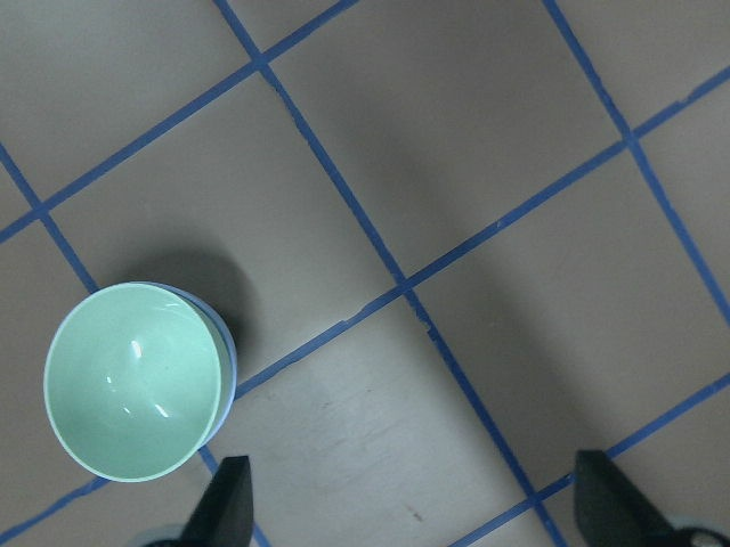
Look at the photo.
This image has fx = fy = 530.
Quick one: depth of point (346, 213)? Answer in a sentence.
That's 48.1 centimeters.
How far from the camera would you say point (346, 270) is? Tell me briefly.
Somewhere near 48.5 centimeters.
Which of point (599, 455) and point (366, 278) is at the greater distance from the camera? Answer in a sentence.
Point (366, 278) is farther.
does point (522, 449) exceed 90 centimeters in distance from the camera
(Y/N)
N.
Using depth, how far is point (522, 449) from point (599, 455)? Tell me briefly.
Just about 38.8 centimeters.
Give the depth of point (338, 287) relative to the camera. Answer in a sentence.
The depth is 48.6 centimeters.
